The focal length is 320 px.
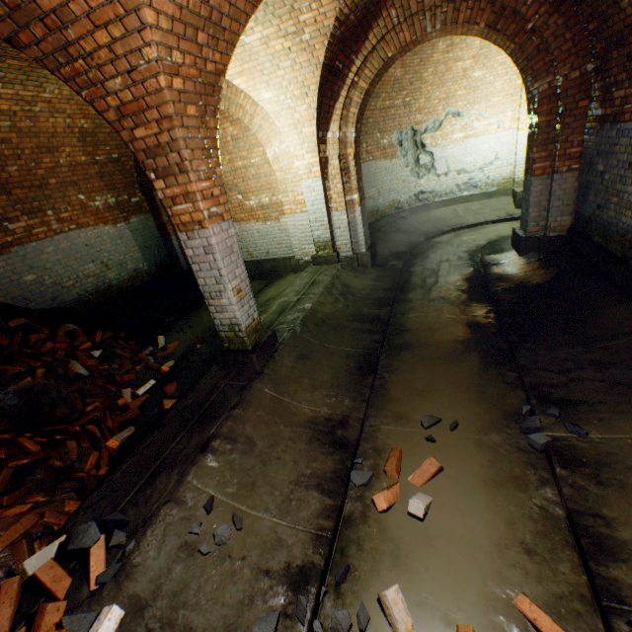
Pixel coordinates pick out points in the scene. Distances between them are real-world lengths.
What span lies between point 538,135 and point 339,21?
12.5ft

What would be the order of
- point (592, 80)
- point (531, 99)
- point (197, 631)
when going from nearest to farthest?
point (197, 631) → point (592, 80) → point (531, 99)

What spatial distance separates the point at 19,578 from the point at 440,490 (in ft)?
10.4

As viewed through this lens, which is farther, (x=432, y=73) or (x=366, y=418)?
(x=432, y=73)

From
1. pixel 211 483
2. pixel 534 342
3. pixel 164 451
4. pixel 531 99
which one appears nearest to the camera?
pixel 211 483

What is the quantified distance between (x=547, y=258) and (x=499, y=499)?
16.0ft

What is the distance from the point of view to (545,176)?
18.6 feet

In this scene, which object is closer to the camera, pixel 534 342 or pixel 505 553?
pixel 505 553

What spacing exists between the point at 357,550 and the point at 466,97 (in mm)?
11298

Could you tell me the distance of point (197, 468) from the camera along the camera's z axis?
9.31ft

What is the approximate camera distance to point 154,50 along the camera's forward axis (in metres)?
2.43

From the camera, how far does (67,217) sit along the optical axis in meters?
6.65

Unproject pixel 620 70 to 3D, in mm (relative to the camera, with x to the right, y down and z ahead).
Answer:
(3905, -3146, 4051)

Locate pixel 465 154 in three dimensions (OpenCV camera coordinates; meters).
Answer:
(4.72, -5.09, 9.96)

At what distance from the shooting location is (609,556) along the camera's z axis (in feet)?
6.57

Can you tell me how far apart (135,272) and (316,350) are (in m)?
6.09

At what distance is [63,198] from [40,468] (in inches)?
233

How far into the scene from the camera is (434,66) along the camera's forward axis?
27.3 ft

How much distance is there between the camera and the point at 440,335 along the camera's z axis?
188 inches

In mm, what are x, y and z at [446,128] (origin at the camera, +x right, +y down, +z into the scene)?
(3969, -5677, 9586)

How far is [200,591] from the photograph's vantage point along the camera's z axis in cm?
219

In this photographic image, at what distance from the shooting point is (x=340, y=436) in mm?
3264

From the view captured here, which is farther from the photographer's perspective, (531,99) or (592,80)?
(531,99)
